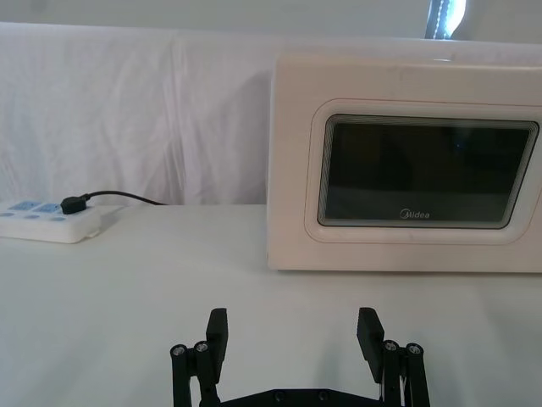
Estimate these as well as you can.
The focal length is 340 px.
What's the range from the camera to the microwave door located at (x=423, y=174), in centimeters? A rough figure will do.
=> 37 cm
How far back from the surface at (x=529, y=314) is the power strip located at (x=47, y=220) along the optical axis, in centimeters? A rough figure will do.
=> 12 cm
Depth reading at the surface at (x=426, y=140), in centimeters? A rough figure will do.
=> 35 cm
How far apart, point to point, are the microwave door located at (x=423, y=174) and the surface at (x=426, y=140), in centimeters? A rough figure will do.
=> 4 cm
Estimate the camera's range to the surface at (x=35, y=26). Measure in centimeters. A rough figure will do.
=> 56 cm
